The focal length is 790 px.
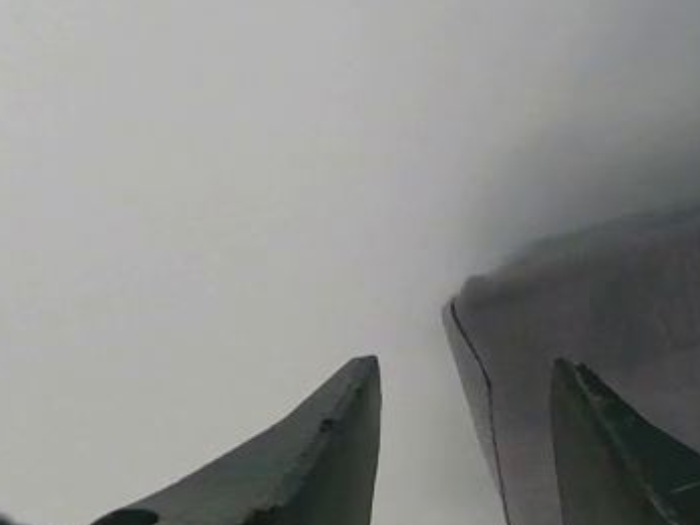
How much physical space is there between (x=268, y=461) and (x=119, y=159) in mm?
140

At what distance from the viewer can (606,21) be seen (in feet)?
0.552

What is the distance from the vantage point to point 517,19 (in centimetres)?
17.5

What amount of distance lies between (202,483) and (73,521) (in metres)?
0.179

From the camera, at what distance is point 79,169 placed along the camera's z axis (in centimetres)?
22.4

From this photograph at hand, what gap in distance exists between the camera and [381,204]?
7.70 inches

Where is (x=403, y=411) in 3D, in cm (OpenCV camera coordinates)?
(1.4, 3.8, 20.5)

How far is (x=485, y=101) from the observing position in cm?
18.2

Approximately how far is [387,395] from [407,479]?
0.024 m

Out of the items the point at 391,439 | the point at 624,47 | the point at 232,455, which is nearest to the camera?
the point at 232,455

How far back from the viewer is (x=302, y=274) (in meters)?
0.207

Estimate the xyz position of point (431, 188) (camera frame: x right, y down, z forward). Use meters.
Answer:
(0.020, -0.018, 0.190)

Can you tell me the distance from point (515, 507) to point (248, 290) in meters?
0.089

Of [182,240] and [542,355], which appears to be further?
[182,240]

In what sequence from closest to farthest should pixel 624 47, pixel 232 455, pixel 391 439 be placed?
pixel 232 455, pixel 624 47, pixel 391 439

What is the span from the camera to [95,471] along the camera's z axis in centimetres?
24.4

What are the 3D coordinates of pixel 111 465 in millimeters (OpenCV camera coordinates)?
(-68, 59, 241)

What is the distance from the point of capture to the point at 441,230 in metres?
0.192

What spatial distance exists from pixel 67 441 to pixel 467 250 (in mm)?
136

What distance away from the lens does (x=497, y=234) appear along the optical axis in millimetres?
187

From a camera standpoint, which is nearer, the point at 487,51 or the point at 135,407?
the point at 487,51

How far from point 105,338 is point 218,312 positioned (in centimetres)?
3.7
